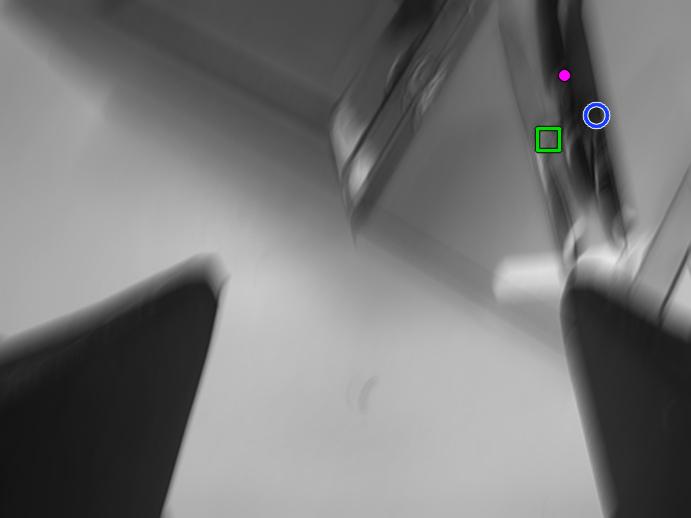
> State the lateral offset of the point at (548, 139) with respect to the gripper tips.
Right: 0.107 m
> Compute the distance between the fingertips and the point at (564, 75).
0.387 m
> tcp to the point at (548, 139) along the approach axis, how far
0.268 m
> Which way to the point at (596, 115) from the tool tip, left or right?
Right
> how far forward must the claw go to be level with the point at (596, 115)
0.285 m
